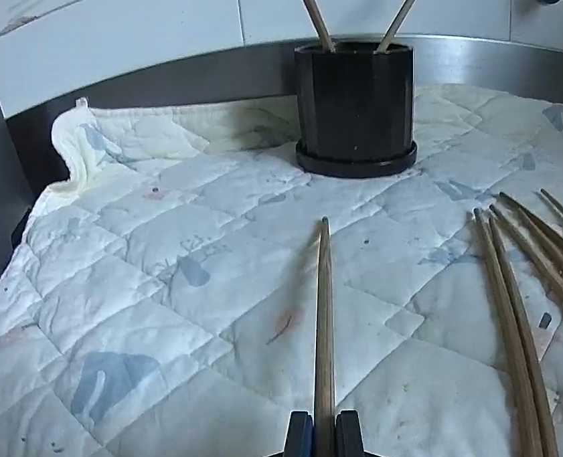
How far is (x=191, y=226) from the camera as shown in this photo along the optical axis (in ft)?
1.019

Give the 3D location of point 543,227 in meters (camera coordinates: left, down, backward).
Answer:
(-0.184, -0.009, -0.251)

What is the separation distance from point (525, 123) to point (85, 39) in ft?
1.714

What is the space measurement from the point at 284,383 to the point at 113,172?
13.92 inches

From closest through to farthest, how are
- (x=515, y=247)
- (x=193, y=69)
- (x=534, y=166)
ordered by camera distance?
1. (x=515, y=247)
2. (x=534, y=166)
3. (x=193, y=69)

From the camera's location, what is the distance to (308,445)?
9.7 cm

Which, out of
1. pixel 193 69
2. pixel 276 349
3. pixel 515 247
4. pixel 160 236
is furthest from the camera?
pixel 193 69

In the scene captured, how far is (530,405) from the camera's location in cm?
13.5

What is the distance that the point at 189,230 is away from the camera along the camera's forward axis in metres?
0.304

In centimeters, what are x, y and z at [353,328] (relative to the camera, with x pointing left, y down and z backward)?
(-3.5, 4.9, -19.5)

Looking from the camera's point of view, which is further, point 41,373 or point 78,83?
point 78,83

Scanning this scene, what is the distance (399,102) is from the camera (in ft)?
1.079

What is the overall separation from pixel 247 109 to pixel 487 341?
350 mm

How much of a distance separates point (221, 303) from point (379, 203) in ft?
0.484

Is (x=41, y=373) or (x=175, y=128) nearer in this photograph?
(x=41, y=373)

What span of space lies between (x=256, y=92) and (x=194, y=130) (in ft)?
0.254

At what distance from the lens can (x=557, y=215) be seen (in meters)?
0.269

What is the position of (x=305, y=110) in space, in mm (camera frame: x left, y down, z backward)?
(-19, -106, -355)

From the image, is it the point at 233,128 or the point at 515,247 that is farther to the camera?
the point at 233,128

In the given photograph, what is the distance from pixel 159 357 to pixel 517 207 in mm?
269

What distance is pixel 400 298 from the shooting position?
0.210m

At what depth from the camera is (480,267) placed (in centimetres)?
22.4

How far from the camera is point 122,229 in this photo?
32.5 centimetres
